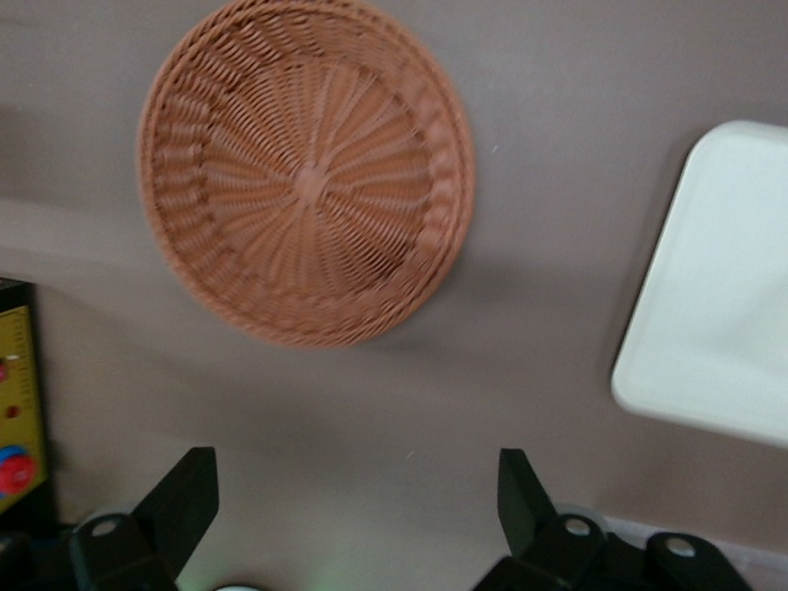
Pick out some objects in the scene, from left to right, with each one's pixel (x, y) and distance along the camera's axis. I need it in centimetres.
yellow black electronic device: [26, 499], 58.3 cm
brown wicker basket: [307, 166], 43.9 cm
white plastic tray: [706, 344], 44.3 cm

